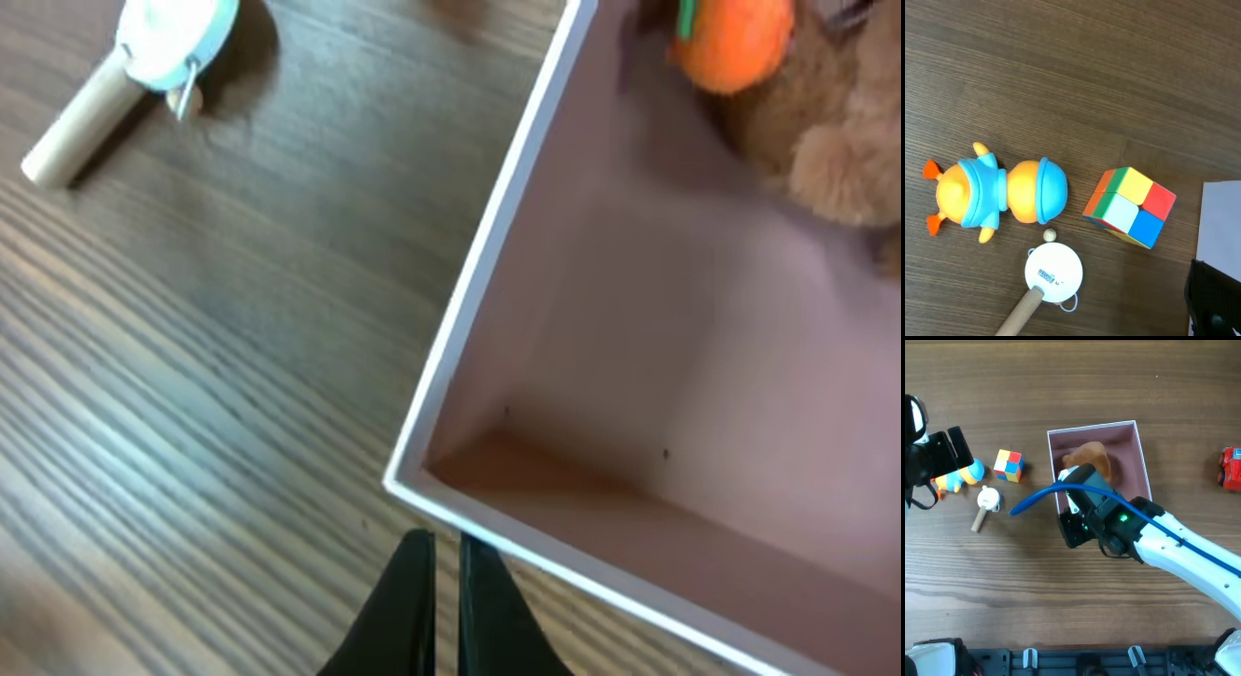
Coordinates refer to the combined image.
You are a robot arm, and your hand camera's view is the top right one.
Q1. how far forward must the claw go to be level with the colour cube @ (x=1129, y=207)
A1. 13.3 centimeters.

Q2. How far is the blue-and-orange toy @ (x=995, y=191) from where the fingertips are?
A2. 14.5 centimeters.

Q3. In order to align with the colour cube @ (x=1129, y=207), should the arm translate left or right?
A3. Right.

